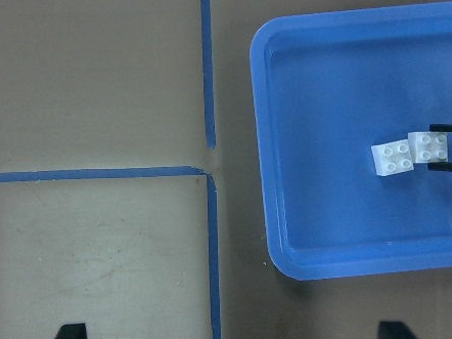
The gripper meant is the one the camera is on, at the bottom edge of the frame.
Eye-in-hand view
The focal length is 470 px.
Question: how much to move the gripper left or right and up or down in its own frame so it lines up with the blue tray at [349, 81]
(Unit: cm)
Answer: You'd move 14.7 cm right and 9.9 cm up.

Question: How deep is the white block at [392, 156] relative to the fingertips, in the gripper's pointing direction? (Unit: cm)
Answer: About 33.3 cm.

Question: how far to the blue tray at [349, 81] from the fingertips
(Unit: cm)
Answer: Distance is 40.3 cm.

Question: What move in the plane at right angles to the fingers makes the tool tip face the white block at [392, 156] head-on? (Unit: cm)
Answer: Translate 18.5 cm right and 2.2 cm up.

